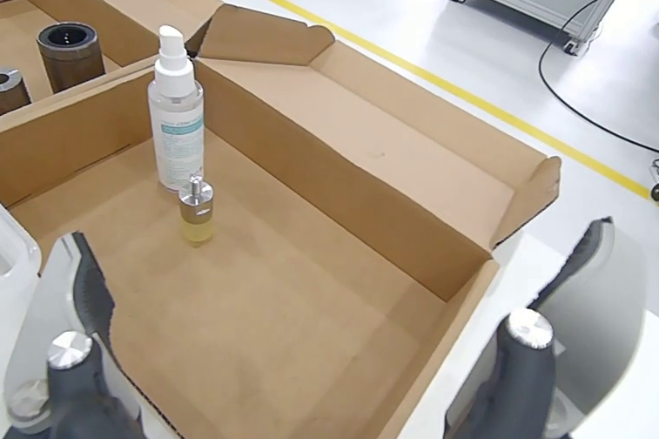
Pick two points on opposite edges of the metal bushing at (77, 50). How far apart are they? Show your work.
Actual size ≈ 5.0 cm
Opposite edges: (44, 62), (98, 44)
Size in pixels = sqrt((98 - 44)^2 + (62 - 44)^2) = 57 px
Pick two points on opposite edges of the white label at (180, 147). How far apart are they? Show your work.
Actual size ≈ 3.8 cm
Opposite edges: (155, 151), (202, 145)
Size in pixels = sqrt((202 - 155)^2 + (151 - 145)^2) = 47 px
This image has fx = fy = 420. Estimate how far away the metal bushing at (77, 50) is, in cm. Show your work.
Depth = focal length * actual size / size in pixels = 420 * 5.0 / 57 = 36.8 cm
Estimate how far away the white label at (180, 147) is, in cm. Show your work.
Depth = focal length * actual size / size in pixels = 420 * 3.8 / 47 = 34.0 cm
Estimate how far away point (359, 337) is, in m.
0.312
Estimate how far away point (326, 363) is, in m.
0.293
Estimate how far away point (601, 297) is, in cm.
8.2
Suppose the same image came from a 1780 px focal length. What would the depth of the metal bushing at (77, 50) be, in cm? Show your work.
Depth = focal length * actual size / size in pixels = 1780 * 5.0 / 57 = 156.1 cm
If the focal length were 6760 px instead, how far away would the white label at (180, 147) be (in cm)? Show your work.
Depth = focal length * actual size / size in pixels = 6760 * 3.8 / 47 = 546.6 cm
